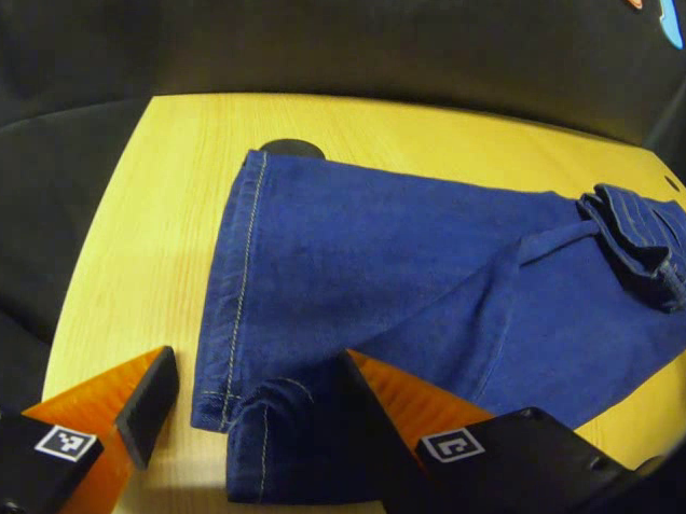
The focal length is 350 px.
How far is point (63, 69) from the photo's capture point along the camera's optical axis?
8.54 inches

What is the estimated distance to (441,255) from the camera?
22.0cm

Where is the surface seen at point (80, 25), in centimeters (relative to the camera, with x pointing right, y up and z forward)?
(-23.7, 25.2, 18.3)

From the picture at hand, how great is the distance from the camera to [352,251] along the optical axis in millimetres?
209

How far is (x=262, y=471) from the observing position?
0.116 m

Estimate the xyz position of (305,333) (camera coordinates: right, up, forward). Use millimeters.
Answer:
(-17, -44, 169)

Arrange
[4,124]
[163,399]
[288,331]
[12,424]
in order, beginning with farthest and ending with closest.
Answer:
[4,124], [288,331], [163,399], [12,424]

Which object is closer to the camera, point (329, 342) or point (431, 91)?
point (329, 342)

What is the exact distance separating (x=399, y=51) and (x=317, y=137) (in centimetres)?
15.6

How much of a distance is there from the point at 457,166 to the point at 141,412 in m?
0.325

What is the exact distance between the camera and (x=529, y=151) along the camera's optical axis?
37.5cm

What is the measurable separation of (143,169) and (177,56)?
0.154m

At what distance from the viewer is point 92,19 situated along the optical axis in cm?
18.5

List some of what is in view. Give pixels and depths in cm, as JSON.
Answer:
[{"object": "yellow table", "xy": [143, 257], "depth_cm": 18.3}, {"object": "cuffs", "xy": [262, 428], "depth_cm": 13.0}]

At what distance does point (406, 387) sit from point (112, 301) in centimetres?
15.7

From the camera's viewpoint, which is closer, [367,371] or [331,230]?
[367,371]

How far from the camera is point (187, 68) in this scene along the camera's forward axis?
0.915ft

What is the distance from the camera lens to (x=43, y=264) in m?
0.372
